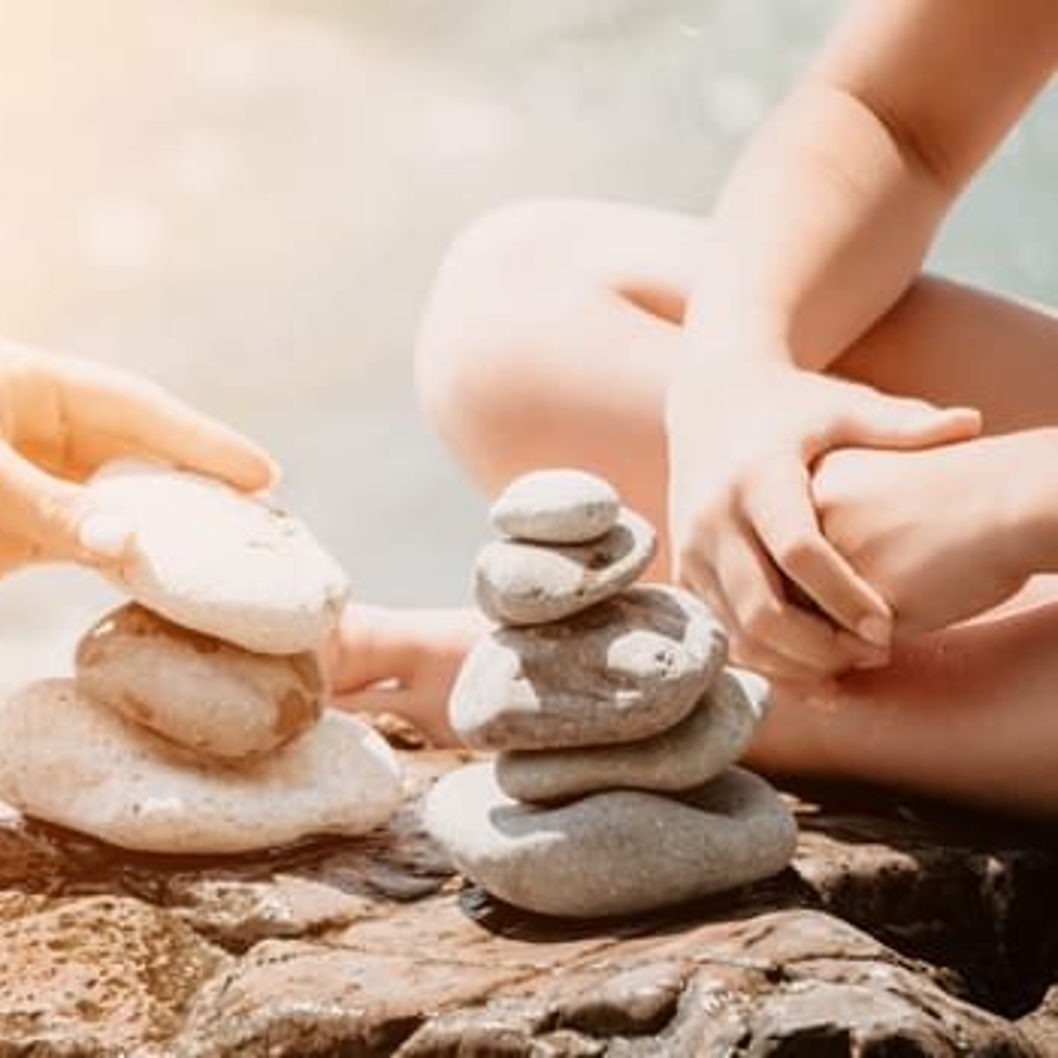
Input: Estimate the small stone stack seen at (x=600, y=720)'s real width, not how big it looks in the image.
A) 6.5 cm
B) 3.6 cm
C) 11.9 cm
Output: C
Input: Quick check: how far is the top stone of stack seen at (x=222, y=560) from the flat white stone seen at (x=176, y=784)?
A) 6.7 cm
B) 3.6 cm
Output: A
Input: How long is the top stone of stack seen at (x=222, y=560) please?
A) 3.8 cm
B) 5.6 cm
C) 8.3 cm
Output: C
Input: From where this photo was taken, how far away is the top stone of stack seen at (x=222, y=560)?
A) 97.1 cm
B) 390.6 cm
C) 783.1 cm
D) 194.8 cm
Output: A
